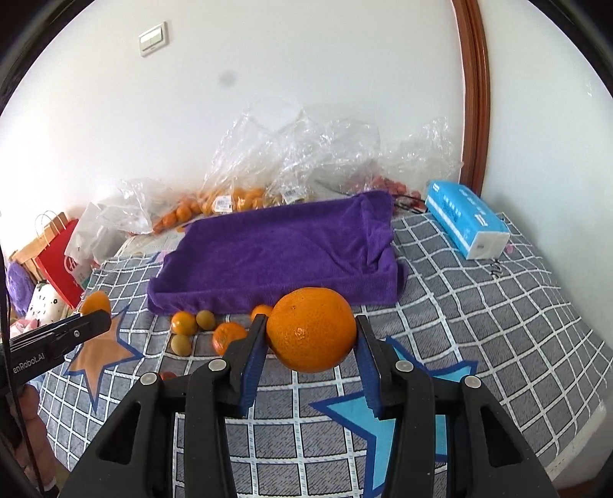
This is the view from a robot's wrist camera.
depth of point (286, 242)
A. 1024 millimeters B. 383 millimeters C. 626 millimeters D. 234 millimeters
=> B. 383 millimeters
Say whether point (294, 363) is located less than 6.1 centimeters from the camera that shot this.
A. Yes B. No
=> B. No
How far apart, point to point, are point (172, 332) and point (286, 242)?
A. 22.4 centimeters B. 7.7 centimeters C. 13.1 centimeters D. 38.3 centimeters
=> A. 22.4 centimeters
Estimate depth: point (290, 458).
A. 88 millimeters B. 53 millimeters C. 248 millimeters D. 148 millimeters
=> D. 148 millimeters
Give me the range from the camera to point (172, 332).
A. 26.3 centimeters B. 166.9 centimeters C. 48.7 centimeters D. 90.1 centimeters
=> A. 26.3 centimeters
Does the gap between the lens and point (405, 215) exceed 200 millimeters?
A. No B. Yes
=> B. Yes
